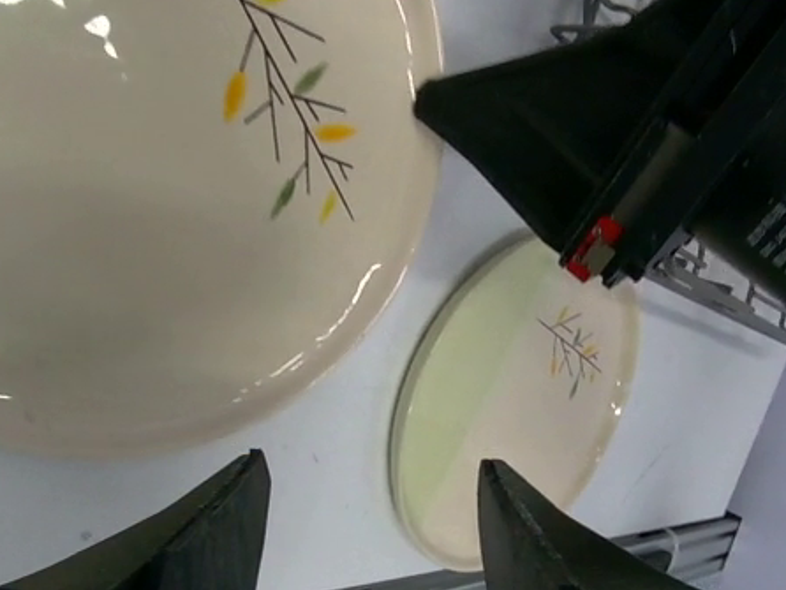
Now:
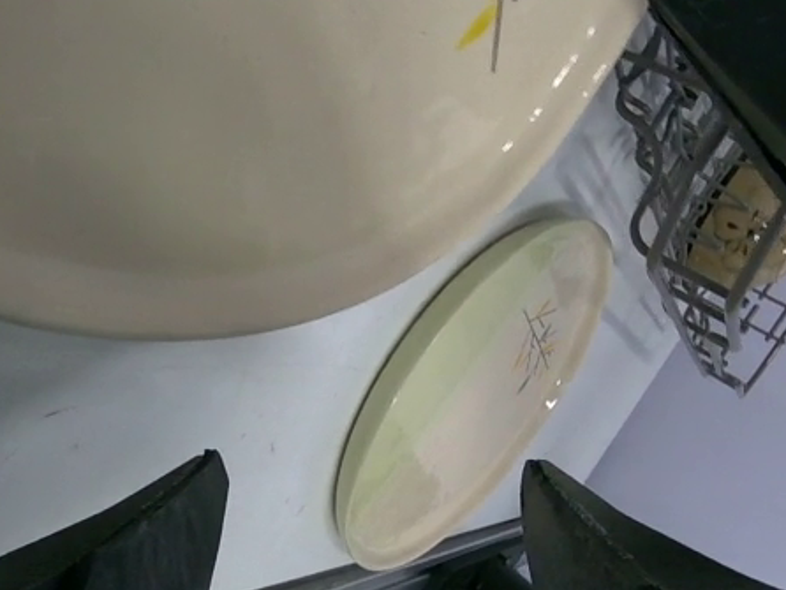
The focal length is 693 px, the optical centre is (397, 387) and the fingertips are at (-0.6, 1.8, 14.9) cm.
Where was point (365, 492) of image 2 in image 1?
[421, 497]
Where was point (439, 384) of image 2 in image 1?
[464, 395]
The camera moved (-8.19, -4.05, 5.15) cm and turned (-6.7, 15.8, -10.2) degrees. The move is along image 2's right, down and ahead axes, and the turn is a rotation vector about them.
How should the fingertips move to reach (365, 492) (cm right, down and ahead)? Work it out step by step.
Match in image 1: (421, 497)
Lens distortion: small
Without the rotation = (421, 497) rotated by (6.7, -15.8, 10.2) degrees = (215, 402)
Parallax in x = 215 - 365 = -150 px
Pixels from centre = 215 - 397 = -182 px
Depth = (focal length × move right - pixels from centre × move ahead) / parallax = (693 × (-8.19) - (-182) × 5.15) / (-150) = (-5675.67 - (-937.3)) / (-150) = -4738.37 / (-150) = 31.6 cm
Right of the camera = (x - centre x) × depth / focal length = (365 - 397) × 31.6 / 693 = -1.5 cm
Down from the camera = (y - centre y) × depth / focal length = (492 - 387) × 31.6 / 693 = 4.8 cm
From the fingertips = (right, down, depth) - fingertips = (-1.5, 4.8, 31.6) - (-0.6, 1.8, 14.9) = (-0.9, 3.0, 16.7) cm
Is that point where the fingertips would close? no
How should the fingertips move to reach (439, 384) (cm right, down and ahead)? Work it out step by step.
Match in image 1: (464, 395)
Lens distortion: small
Without the rotation = (464, 395) rotated by (6.7, -15.8, 10.2) degrees = (277, 308)
Parallax in x = 277 - 439 = -162 px
Pixels from centre = 277 - 397 = -120 px
Depth = (focal length × move right - pixels from centre × move ahead) / parallax = (693 × (-8.19) - (-120) × 5.15) / (-162) = (-5675.67 - (-618)) / (-162) = -5057.67 / (-162) = 31.2 cm
Right of the camera = (x - centre x) × depth / focal length = (439 - 397) × 31.2 / 693 = 1.9 cm
Down from the camera = (y - centre y) × depth / focal length = (384 - 387) × 31.2 / 693 = -0.1 cm
From the fingertips = (right, down, depth) - fingertips = (1.9, -0.1, 31.2) - (-0.6, 1.8, 14.9) = (2.5, -1.9, 16.3) cm
Is that point where the fingertips would close? no
